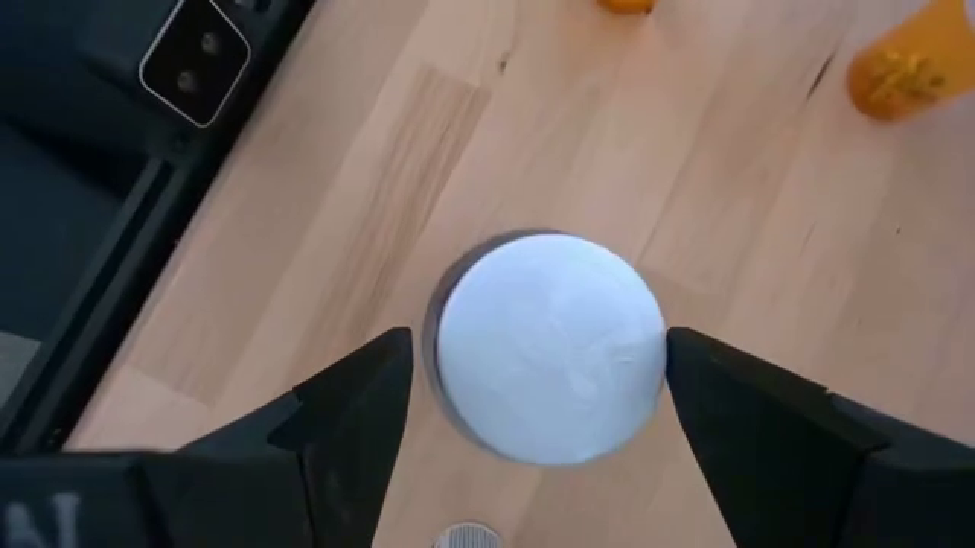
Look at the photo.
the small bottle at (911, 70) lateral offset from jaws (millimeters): right by 169
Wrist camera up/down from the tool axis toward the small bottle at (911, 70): up
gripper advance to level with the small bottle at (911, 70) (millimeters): 132
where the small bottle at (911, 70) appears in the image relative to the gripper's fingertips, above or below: above
